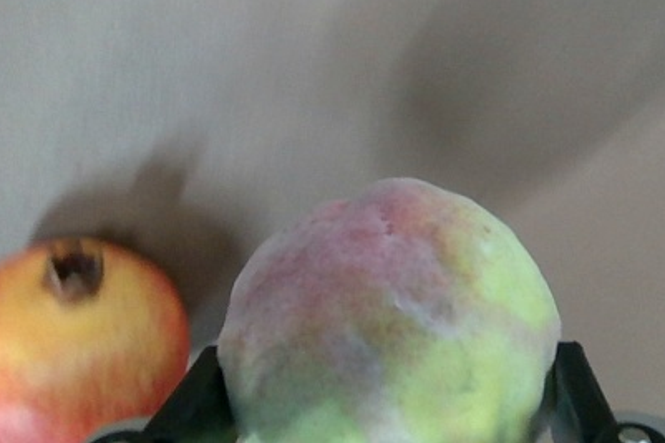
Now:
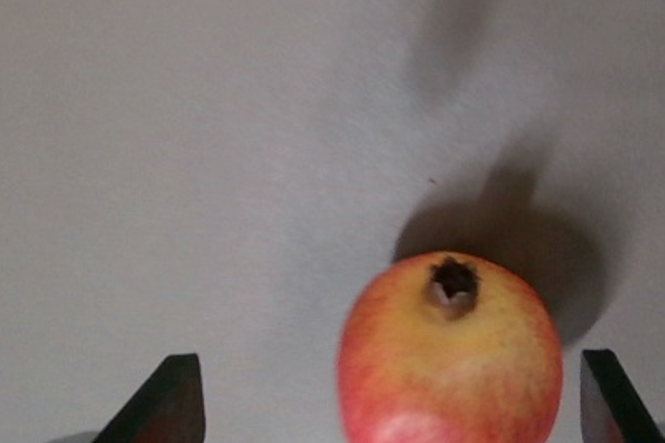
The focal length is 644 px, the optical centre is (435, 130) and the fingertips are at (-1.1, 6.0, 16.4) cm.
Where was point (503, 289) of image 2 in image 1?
[132, 280]
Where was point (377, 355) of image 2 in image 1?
out of view
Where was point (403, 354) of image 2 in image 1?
[2, 340]
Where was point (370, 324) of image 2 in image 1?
out of view
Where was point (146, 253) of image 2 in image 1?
out of view
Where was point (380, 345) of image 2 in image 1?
out of view
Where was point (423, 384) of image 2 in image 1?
[18, 371]
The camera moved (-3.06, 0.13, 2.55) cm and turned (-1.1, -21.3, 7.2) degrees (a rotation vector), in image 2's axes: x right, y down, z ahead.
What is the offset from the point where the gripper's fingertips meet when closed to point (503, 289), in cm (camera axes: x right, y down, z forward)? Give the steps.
In image 1: (132, 280)
Lens distortion: small
Corrected for the turn = (132, 280) rotated by (1.1, 21.3, -7.2) degrees = (409, 273)
Parallax in x = 409 − 503 = -94 px
Pixels from centre = 409 − 435 = -26 px
Depth = (focal length × move right − pixels from centre × move ahead) / parallax = (644 × (-3.06) − (-26) × 2.55) / (-94) = (-1970.64 − (-66.3)) / (-94) = -1904.34 / (-94) = 20.3 cm
Right of the camera = (x − centre x) × depth / focal length = (503 − 435) × 20.3 / 644 = 2.1 cm
Down from the camera = (y − centre y) × depth / focal length = (289 − 130) × 20.3 / 644 = 5.0 cm
From the fingertips = (right, down, depth) − fingertips = (2.1, 5.0, 20.3) − (-1.1, 6.0, 16.4) = (3.2, -1.0, 3.9) cm
Between the fingers? no
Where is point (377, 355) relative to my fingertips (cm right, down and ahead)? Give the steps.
In image 1: out of view, so can't triangulate
Depth by eye ≈ 18.4 cm
Right of the camera = (x − centre x) × depth / focal length = (377 − 435) × 18.4 / 644 = -1.7 cm
Down from the camera = (y − centre y) × depth / focal length = (355 − 130) × 18.4 / 644 = 6.4 cm
From the fingertips = (right, down, depth) − fingertips = (-1.7, 6.4, 18.4) − (-1.1, 6.0, 16.4) = (-0.6, 0.4, 2.0) cm
Between the fingers? no
